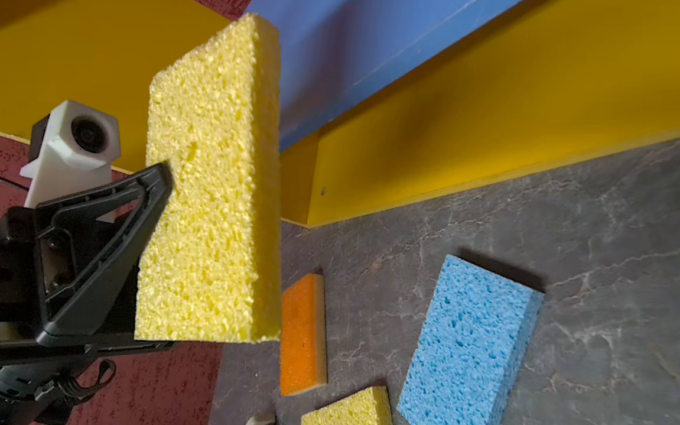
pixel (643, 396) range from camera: 18.8 centimetres
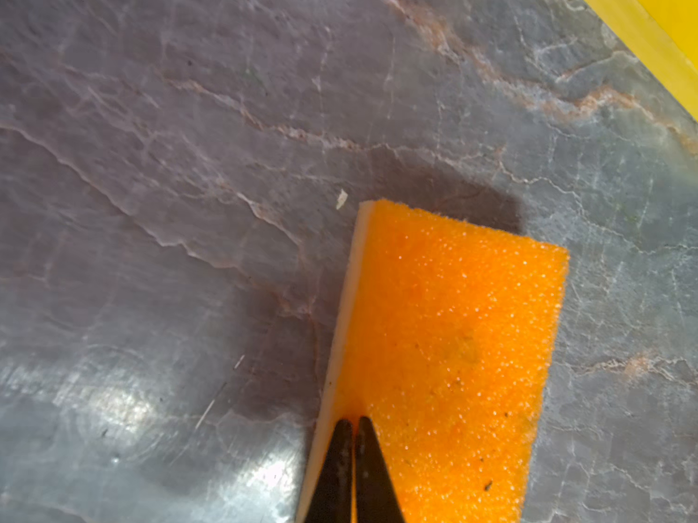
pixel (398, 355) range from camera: 9.0 centimetres
